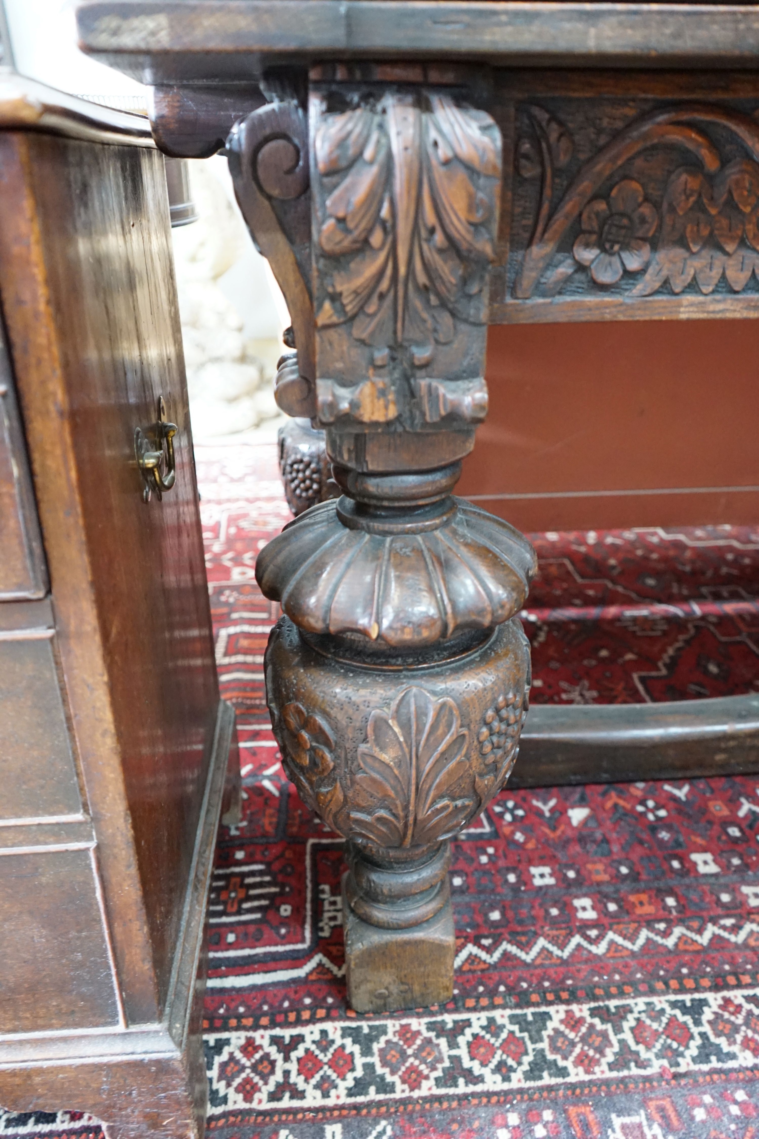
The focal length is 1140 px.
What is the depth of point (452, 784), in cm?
88.6
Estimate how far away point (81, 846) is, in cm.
81.0
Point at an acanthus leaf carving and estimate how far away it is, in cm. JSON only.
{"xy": [405, 219], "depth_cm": 69.3}
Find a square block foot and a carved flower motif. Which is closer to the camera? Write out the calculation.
Square block foot: pixel (398, 963), depth ≈ 102.2 cm
Carved flower motif: pixel (616, 234), depth ≈ 77.4 cm
Depths: 77.4 < 102.2
Closer: carved flower motif
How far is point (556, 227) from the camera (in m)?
0.765
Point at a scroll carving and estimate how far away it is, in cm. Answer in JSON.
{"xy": [281, 228], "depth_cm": 75.0}
